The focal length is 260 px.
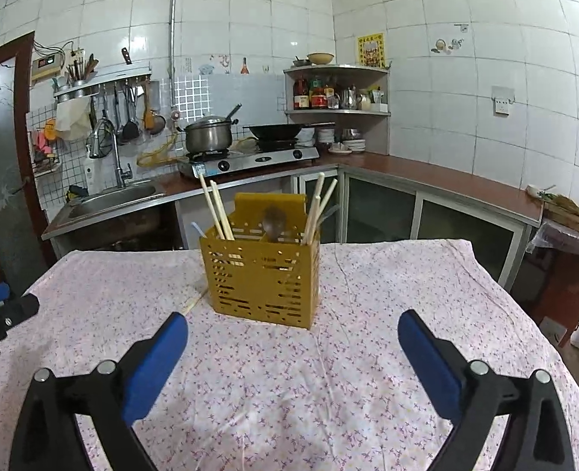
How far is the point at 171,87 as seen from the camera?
1268mm

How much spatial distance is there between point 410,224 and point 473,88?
951mm

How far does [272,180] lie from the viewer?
4.354 feet

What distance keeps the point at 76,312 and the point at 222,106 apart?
1.515 metres

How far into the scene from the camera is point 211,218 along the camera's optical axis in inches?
46.59

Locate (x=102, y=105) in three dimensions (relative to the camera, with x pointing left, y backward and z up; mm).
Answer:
(1044, -1060, 723)

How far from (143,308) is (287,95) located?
5.919 ft

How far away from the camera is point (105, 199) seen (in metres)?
1.051

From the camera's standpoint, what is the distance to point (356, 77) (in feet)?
5.469

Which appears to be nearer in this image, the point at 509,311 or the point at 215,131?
the point at 509,311

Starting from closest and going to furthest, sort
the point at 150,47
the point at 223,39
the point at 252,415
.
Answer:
the point at 252,415 → the point at 150,47 → the point at 223,39

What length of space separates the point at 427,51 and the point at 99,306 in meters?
1.987

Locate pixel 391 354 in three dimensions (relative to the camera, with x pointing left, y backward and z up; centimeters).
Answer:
(-13.0, -29.4, -15.2)

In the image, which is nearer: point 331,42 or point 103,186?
point 103,186

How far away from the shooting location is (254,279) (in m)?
0.342

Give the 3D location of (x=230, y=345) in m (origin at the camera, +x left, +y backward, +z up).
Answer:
(0.079, -0.325, -0.147)

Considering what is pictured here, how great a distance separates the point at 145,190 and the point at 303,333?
43.91 inches

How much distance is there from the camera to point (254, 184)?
1263 mm

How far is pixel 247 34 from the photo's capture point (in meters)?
1.396

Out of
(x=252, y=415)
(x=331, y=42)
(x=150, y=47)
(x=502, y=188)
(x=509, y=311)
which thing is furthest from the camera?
(x=331, y=42)

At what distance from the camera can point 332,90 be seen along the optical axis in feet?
5.421

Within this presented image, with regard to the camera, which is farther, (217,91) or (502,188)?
(217,91)

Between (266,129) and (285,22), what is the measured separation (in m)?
1.015
